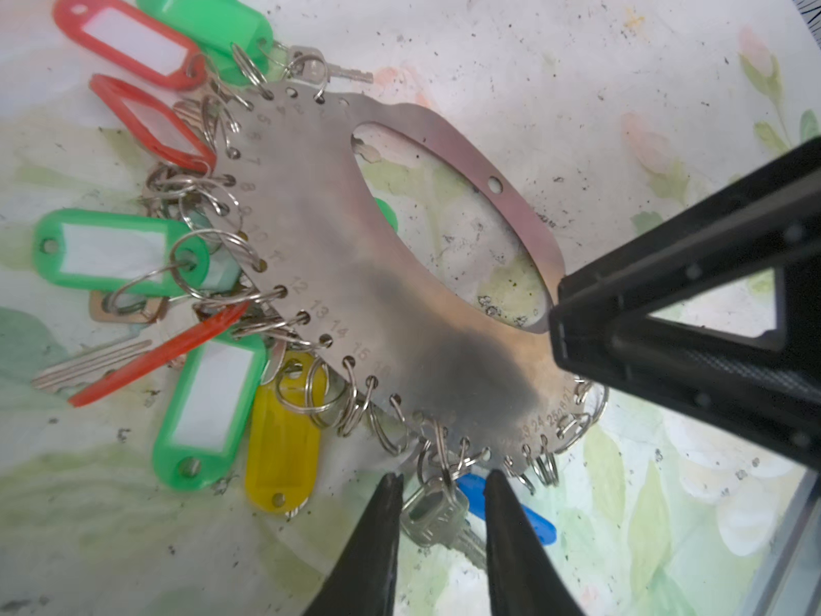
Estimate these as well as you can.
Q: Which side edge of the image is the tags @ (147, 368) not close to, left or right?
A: Right
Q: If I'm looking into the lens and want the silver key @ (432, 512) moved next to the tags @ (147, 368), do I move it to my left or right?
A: Right
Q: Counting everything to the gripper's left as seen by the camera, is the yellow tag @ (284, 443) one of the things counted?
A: Yes
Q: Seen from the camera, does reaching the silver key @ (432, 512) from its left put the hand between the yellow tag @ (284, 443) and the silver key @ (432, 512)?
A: Yes
